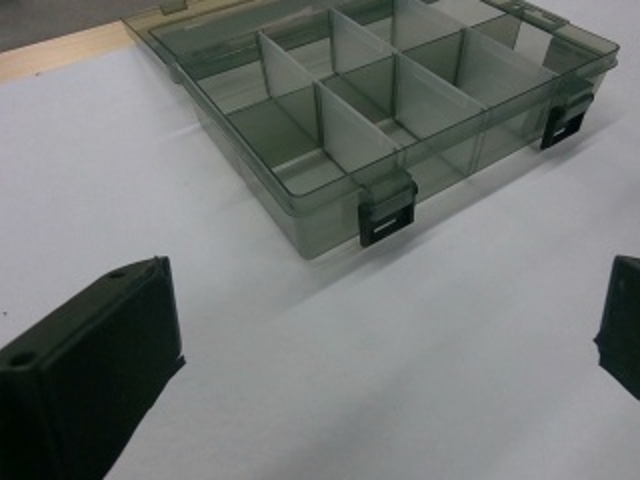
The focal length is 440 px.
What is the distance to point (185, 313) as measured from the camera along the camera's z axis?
18.1cm

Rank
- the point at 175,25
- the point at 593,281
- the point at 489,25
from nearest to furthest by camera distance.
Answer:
the point at 593,281 < the point at 489,25 < the point at 175,25

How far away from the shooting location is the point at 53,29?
1.875m

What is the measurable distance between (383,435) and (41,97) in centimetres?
29.4

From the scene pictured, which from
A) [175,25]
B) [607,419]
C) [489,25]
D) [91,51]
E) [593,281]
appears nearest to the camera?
[607,419]

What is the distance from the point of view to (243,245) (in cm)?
20.2

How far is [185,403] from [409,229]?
0.118 meters

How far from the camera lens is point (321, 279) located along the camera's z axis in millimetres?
187

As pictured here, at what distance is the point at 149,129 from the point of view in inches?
10.37

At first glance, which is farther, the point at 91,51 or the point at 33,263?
the point at 91,51

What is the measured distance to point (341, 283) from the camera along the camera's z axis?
0.607 ft

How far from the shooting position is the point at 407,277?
185 mm

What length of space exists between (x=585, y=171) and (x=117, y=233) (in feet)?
0.780

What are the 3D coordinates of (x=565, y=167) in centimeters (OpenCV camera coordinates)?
(13.1, -3.9, 22.2)

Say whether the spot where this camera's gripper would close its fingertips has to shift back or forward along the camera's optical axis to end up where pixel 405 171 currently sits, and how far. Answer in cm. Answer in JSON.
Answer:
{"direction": "forward", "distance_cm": 6.1}

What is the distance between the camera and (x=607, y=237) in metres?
0.191

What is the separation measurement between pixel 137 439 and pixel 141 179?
13.5cm

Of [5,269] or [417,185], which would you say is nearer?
[417,185]

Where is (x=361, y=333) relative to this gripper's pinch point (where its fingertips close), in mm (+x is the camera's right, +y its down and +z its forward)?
(-2, 29, 57)

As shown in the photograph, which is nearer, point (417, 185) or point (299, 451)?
point (299, 451)

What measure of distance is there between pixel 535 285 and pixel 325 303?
0.089 meters

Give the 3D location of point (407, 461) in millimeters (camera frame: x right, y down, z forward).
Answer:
(29, 72, 139)

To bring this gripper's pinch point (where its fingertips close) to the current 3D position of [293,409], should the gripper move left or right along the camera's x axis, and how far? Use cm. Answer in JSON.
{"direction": "left", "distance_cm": 2.8}

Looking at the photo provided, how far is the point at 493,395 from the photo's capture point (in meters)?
0.150

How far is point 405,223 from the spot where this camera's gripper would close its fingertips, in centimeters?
8.2

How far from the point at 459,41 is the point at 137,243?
7.80 inches

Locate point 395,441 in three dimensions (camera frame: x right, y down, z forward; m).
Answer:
(0.025, 0.067, 0.143)
